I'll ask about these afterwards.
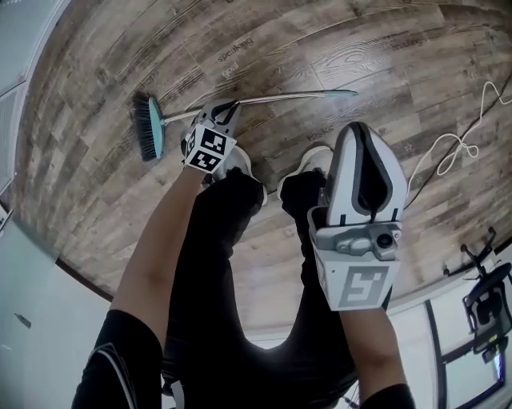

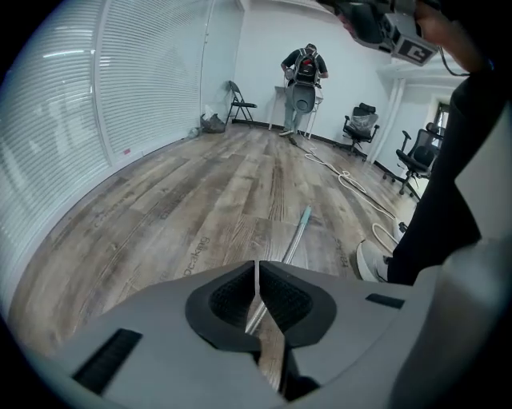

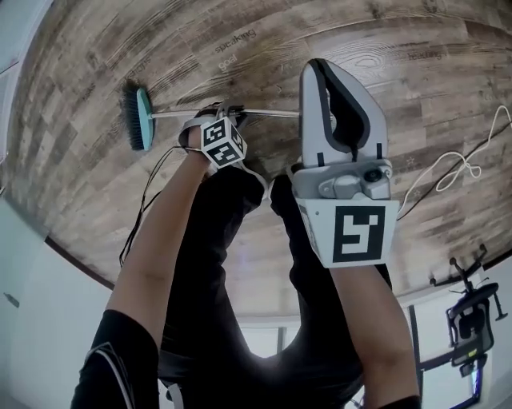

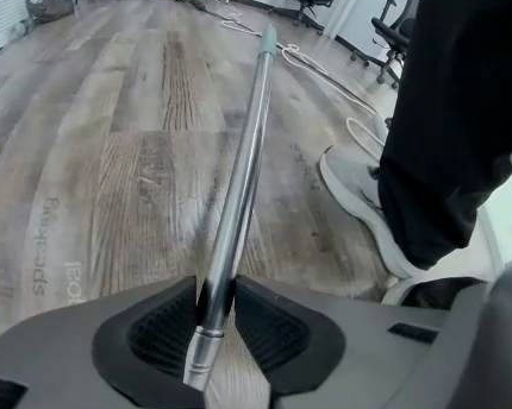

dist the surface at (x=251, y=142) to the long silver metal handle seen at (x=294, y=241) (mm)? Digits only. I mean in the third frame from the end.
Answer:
1002
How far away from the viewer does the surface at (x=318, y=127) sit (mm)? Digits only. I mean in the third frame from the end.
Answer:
2061
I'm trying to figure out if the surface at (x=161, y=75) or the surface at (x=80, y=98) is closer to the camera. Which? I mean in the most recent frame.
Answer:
surface at (x=80, y=98)
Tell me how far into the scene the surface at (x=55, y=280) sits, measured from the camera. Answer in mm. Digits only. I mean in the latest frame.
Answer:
107
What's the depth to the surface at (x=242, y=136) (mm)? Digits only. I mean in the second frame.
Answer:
1223
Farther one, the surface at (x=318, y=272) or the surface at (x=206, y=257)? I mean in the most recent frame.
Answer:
surface at (x=318, y=272)
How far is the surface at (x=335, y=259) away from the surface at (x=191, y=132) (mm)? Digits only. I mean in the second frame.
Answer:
1414
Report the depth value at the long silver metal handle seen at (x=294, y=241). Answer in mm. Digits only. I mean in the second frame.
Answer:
317
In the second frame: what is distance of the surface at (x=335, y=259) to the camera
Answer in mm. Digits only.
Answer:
282
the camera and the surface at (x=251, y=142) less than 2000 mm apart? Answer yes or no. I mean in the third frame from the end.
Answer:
Yes
